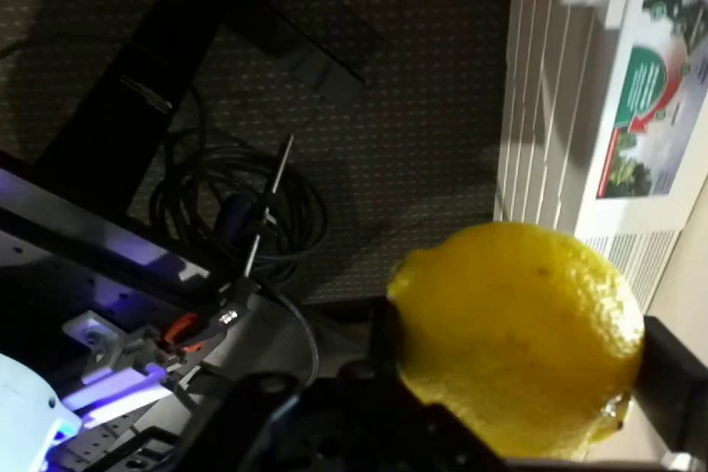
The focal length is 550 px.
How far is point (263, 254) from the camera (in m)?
0.49
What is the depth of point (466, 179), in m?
1.34
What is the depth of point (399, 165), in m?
1.29
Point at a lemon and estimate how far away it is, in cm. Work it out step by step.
Position in the image: (522, 323)
Endpoints: (407, 256), (627, 408)
Apparent size = sqrt((627 - 407)^2 + (408 - 256)^2) = 267 px
Actual size: about 7.1 cm
Distance = focal length * actual size / apparent size = 550 * 7.1 / 267 = 14.6 cm
